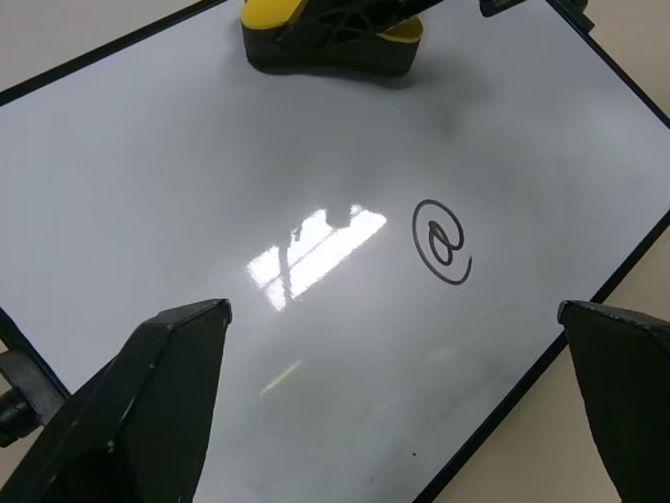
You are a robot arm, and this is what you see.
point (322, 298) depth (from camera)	17 cm.
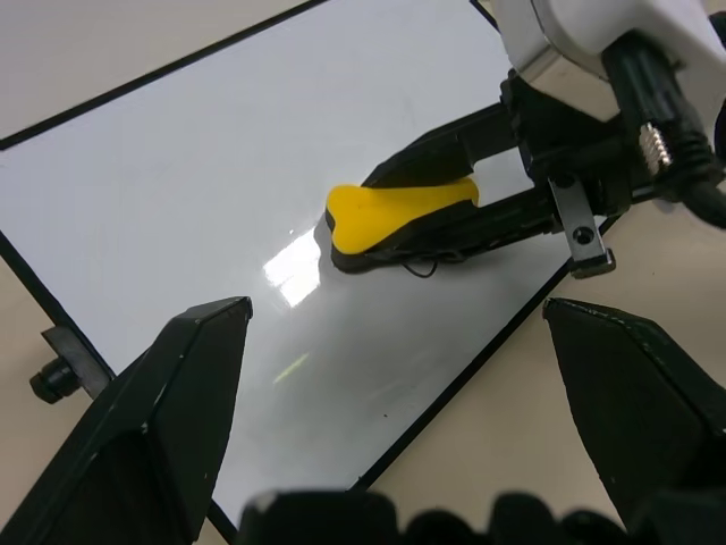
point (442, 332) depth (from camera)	20 cm.
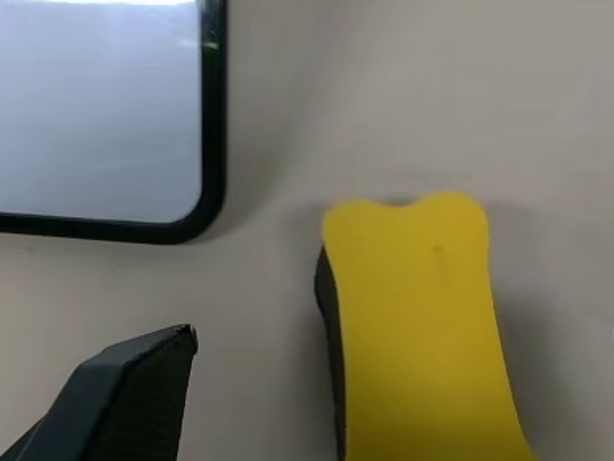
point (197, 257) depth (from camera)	15 cm.
